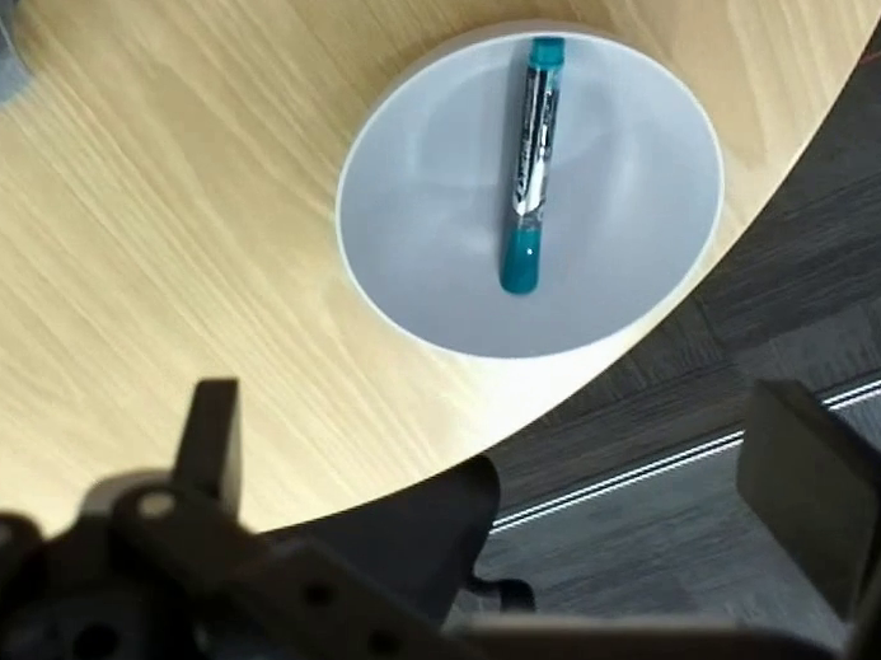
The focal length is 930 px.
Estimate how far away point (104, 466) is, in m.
0.615
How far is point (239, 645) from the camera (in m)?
0.092
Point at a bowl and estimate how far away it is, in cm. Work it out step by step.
Pixel: (637, 167)
Opposite edges: (453, 351), (609, 38)
Size in the image = √((609 - 453)² + (351 - 38)²) = 350 px
Real size ≈ 16.5 cm
Depth = focal length × real size / size in the image = 930 × 16.5 / 350 = 43.8 cm
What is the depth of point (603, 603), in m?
1.812
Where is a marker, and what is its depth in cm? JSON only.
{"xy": [524, 230], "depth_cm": 46.8}
